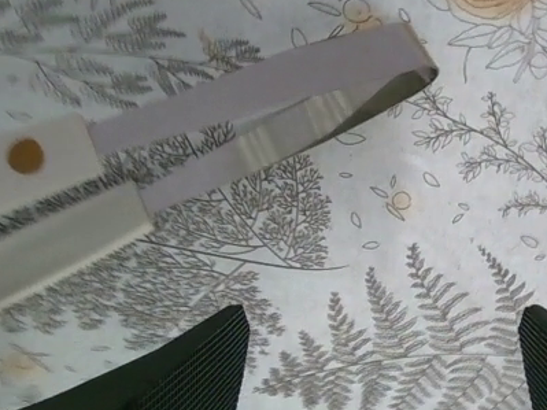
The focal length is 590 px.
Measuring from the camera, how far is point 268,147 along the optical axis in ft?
0.732

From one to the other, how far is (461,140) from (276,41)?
0.256ft

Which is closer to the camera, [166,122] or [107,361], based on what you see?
[166,122]

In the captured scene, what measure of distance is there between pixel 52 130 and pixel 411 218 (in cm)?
12.8

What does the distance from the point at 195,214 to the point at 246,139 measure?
34 mm

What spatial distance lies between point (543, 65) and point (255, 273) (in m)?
0.138

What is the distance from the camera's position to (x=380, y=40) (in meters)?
0.212

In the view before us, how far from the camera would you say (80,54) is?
0.216m

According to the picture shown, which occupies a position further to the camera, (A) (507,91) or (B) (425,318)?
(B) (425,318)

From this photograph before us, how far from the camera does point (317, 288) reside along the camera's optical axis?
237mm

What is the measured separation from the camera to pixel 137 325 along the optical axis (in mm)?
242

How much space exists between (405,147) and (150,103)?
0.304ft

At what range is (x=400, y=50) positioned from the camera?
0.695 ft

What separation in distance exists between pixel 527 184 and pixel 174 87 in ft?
0.457

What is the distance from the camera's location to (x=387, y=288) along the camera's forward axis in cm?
23.7

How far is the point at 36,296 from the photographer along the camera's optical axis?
0.782ft

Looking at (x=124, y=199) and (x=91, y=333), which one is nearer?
(x=124, y=199)

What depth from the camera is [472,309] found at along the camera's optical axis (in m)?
0.240

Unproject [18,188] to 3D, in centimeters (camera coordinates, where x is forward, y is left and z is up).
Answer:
(16.8, 6.4, 0.4)

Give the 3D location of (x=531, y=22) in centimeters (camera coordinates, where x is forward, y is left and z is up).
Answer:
(21.0, -9.6, 6.9)

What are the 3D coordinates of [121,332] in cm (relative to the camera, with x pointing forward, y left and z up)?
(24.2, 5.7, -5.0)
